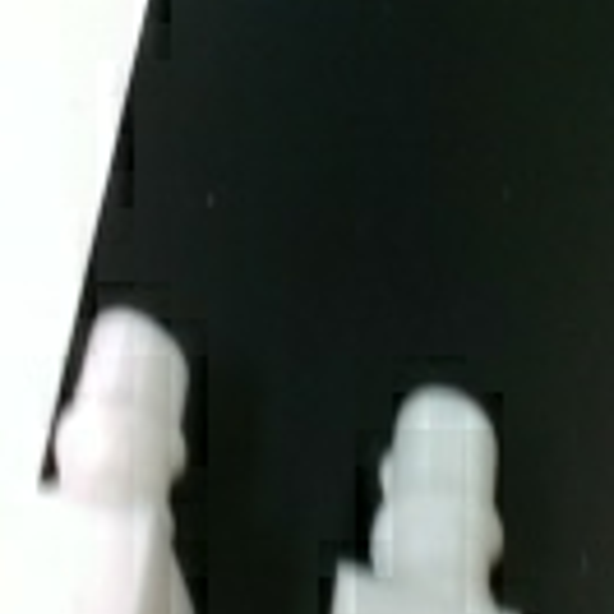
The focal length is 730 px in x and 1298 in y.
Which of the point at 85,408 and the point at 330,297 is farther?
the point at 330,297

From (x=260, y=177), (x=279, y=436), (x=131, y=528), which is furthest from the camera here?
(x=260, y=177)

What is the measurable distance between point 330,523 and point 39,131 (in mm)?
101

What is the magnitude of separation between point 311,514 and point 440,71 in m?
0.079

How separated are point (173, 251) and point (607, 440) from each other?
4.10 inches

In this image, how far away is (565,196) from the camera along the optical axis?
175 millimetres

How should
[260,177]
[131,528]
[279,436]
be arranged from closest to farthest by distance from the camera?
[131,528], [279,436], [260,177]

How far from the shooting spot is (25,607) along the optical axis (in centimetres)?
12.3

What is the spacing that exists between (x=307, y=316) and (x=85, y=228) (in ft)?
0.190

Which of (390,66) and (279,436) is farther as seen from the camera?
(390,66)

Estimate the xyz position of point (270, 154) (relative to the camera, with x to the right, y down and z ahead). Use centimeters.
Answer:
(-0.9, -2.2, 18.9)

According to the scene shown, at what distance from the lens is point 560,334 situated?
6.40 inches

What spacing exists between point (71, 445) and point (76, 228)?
5.6 centimetres

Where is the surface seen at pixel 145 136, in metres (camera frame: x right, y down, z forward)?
(-0.042, -0.025, 0.195)

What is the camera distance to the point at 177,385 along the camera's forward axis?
0.149 meters

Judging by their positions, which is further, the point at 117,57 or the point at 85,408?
the point at 117,57

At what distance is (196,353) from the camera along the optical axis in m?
0.171

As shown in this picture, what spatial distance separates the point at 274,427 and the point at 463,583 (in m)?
0.055

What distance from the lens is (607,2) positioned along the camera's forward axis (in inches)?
7.66

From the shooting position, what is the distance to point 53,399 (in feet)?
0.561

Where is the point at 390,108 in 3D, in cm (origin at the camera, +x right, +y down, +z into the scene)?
(2.2, -2.9, 19.0)

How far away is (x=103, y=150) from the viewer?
195 mm

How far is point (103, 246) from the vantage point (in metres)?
0.184
